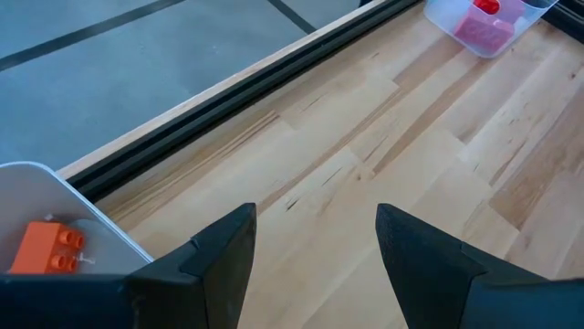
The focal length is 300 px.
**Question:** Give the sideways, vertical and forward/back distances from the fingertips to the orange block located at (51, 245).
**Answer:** left by 17.4 cm, down by 6.1 cm and forward by 7.0 cm

